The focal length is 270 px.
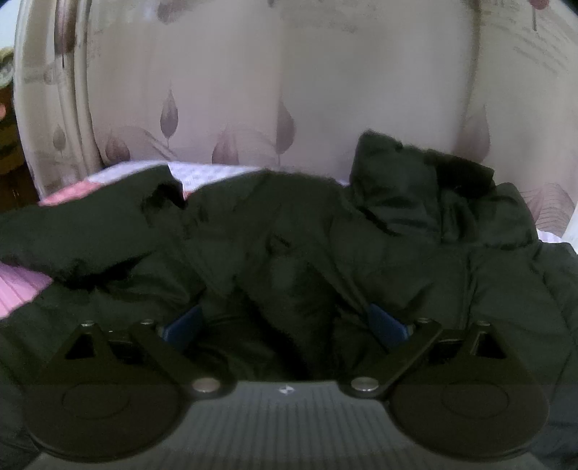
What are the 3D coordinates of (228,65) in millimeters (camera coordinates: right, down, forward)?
(-97, -284, 352)

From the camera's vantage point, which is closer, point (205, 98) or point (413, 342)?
point (413, 342)

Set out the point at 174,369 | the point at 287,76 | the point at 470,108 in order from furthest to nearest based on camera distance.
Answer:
the point at 287,76 > the point at 470,108 > the point at 174,369

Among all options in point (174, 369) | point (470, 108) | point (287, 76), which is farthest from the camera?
point (287, 76)

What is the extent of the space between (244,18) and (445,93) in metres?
0.304

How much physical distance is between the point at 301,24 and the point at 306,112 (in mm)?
141

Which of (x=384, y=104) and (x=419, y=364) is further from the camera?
(x=384, y=104)

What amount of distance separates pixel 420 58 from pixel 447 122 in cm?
9.2

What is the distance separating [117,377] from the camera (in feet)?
0.165

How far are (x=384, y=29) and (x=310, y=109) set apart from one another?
0.549 feet

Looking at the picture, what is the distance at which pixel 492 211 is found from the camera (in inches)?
7.92

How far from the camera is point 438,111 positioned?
278mm

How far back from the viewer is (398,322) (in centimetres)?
9.8

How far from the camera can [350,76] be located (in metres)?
0.307

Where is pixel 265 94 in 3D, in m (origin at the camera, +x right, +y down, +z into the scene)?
(-0.038, -0.234, 0.373)

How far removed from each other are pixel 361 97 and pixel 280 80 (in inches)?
5.01

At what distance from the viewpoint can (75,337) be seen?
6.5cm

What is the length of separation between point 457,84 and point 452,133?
0.071 m

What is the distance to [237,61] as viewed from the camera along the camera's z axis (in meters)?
0.345

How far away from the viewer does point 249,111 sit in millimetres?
395

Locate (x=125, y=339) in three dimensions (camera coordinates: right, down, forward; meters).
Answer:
(-0.056, 0.032, 0.075)

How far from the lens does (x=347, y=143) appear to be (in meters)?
0.359

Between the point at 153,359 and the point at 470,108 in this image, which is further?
the point at 470,108
